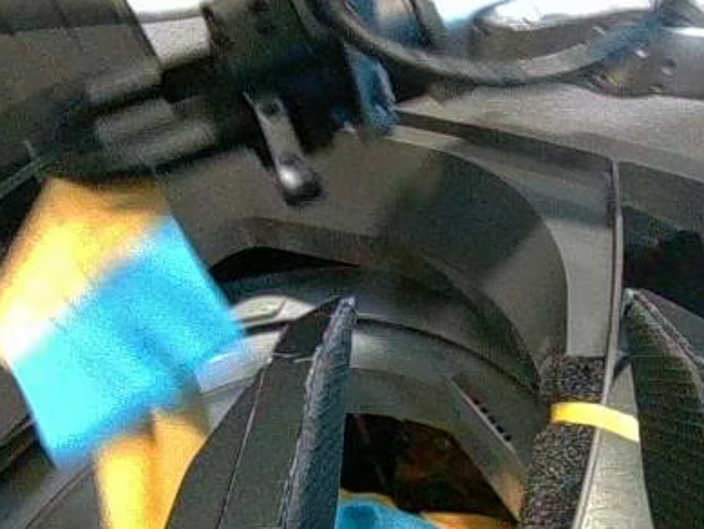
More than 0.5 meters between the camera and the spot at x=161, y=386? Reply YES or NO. NO
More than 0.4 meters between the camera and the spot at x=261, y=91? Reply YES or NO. NO
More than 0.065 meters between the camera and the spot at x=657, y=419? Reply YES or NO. YES
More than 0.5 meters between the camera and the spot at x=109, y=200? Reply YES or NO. NO
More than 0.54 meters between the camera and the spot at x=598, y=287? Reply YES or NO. NO
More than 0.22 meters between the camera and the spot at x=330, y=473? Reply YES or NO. NO
